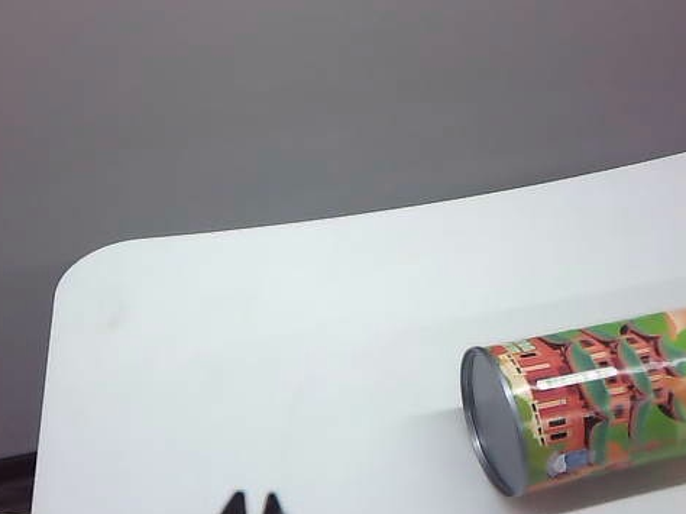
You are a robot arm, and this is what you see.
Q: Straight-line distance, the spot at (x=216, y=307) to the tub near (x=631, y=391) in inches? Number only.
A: 9.6
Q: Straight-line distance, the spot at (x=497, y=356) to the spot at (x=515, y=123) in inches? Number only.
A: 25.6
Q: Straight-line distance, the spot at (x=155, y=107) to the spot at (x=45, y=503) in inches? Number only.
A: 20.1
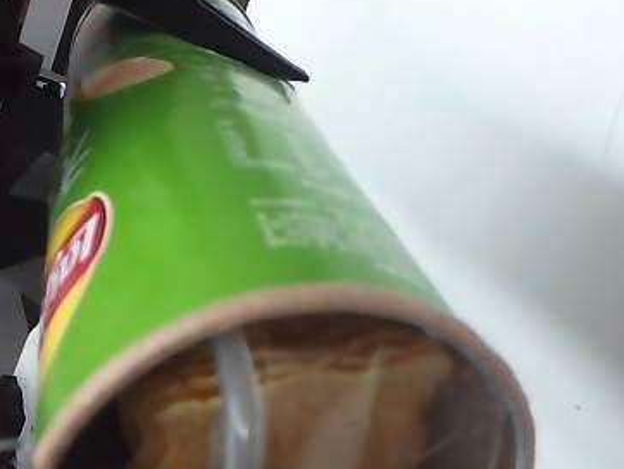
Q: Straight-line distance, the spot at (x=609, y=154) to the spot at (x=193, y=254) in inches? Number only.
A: 8.9
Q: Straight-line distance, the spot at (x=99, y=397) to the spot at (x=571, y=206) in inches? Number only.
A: 9.6
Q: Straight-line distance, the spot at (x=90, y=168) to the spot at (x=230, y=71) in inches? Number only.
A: 2.1
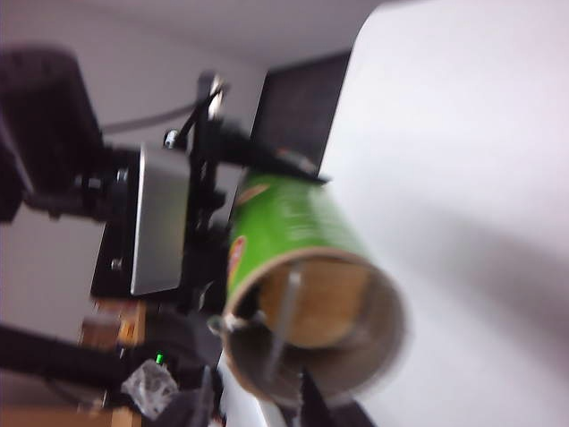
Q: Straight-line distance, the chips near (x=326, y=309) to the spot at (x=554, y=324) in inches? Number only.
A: 7.2
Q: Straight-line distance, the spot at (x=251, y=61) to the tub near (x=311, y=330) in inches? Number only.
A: 104.3
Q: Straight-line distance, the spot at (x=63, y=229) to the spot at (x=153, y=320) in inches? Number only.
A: 34.5
